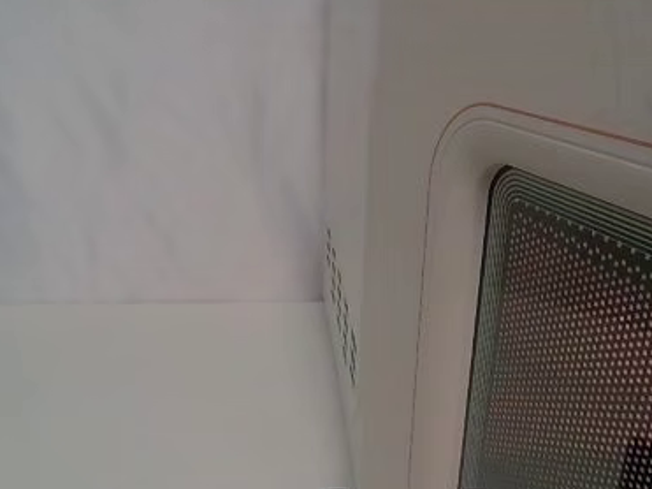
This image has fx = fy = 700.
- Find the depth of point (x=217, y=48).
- 50.7 centimetres
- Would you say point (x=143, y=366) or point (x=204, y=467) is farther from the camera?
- point (x=143, y=366)
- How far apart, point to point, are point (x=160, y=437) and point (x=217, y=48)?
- 27.2 centimetres
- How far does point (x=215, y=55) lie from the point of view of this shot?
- 50.9 centimetres
